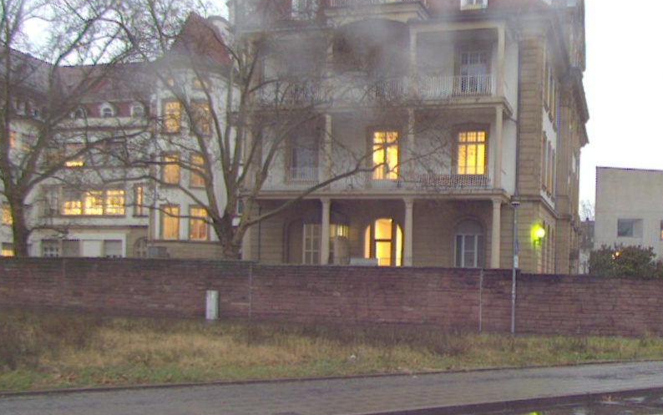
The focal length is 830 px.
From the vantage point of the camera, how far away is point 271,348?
15976 millimetres

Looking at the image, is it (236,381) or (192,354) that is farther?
(192,354)

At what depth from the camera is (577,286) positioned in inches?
1170

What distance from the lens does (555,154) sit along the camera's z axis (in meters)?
52.0

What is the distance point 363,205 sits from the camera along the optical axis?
45.3 m

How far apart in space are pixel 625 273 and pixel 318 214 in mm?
18143

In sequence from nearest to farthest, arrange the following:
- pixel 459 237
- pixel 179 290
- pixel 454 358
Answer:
pixel 454 358 → pixel 179 290 → pixel 459 237

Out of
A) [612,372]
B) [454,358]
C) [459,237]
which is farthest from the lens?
[459,237]

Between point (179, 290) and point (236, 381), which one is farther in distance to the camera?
point (179, 290)

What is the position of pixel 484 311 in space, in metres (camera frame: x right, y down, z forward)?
(5.70, 3.68, 30.12)

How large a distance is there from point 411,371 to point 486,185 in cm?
2669

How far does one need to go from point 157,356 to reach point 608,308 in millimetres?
20570

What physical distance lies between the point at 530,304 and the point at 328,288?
7.72 m

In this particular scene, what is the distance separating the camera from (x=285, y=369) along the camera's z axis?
1361 cm

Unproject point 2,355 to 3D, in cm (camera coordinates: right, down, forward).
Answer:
(-486, 213, 1257)

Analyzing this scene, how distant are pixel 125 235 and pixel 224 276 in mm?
45422

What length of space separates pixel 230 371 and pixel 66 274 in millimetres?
25717

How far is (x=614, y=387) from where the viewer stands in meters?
13.5

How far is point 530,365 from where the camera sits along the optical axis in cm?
1646

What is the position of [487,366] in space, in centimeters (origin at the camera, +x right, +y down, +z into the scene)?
(304, 295, 1575)

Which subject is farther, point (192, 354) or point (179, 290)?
point (179, 290)

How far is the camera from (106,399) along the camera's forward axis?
10.5 metres

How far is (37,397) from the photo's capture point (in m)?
10.7
